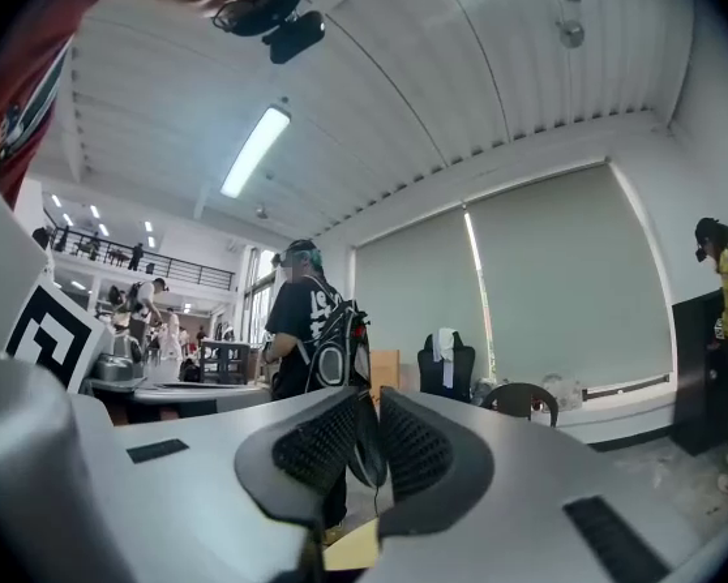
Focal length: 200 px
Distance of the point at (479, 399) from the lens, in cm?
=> I'd estimate 150.2 centimetres.
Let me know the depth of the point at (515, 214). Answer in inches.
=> The depth is 73.1 inches.
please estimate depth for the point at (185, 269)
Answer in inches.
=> The depth is 184.8 inches.
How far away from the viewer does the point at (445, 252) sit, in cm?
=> That's 239.9 centimetres.
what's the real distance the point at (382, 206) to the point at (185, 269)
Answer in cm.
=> About 585.1 centimetres, straight-line.
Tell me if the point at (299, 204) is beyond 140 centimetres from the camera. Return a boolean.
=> true
